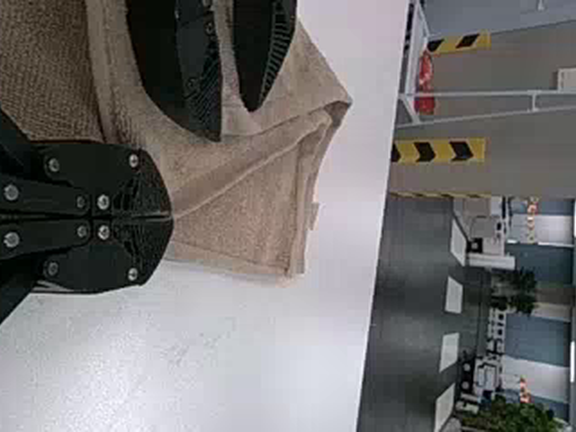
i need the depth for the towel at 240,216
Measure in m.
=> I'd say 0.276 metres.
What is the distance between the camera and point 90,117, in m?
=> I'd estimate 0.184 metres.
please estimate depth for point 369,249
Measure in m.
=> Estimated at 0.508 metres.
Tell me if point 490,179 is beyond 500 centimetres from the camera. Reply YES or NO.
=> NO
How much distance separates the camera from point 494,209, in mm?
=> Roughly 7666 millimetres from the viewpoint.
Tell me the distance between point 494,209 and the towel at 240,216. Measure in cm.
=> I get 848.9 centimetres.
